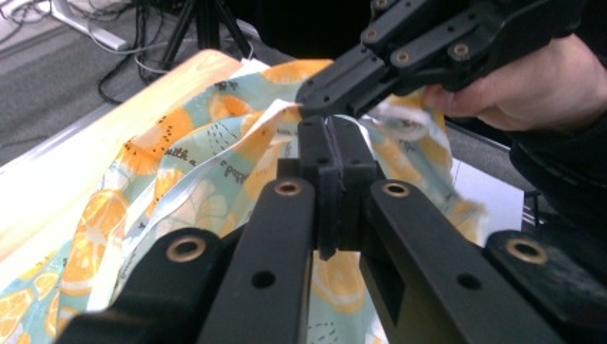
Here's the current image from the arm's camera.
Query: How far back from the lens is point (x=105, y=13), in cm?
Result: 154.8 centimeters
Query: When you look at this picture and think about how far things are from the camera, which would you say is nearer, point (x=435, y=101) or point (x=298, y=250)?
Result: Point (x=298, y=250)
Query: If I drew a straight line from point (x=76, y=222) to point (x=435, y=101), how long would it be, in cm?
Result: 35.9 centimeters
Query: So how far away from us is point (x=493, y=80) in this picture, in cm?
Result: 15.9 centimeters
